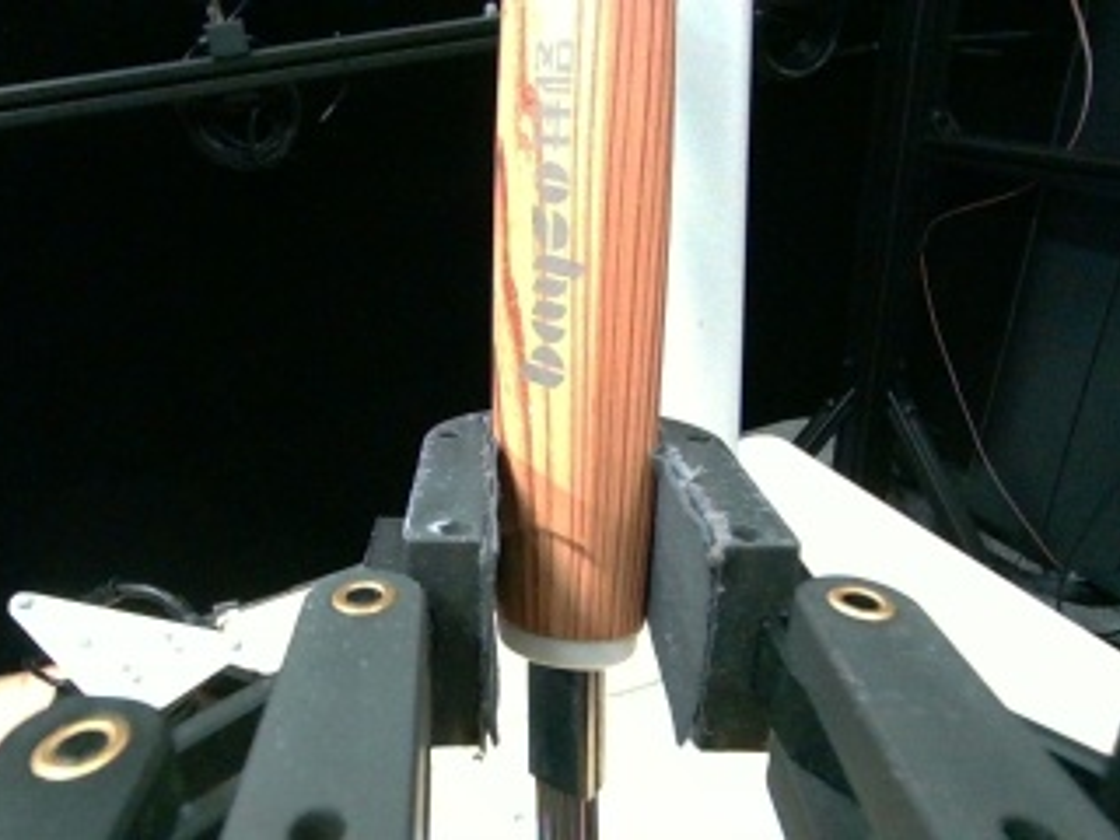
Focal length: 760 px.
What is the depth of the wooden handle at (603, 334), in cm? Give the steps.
Actual size: about 2.0 cm
Opposite edges: (496, 331), (663, 337)
Size in pixels = sqrt((663 - 496)^2 + (337 - 331)^2) = 167 px
Distance from the camera = focal length * actual size / size in pixels = 760 * 2.0 / 167 = 9.1 cm
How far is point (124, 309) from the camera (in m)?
0.988
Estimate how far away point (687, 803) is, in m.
0.391
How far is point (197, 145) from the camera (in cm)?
92.7
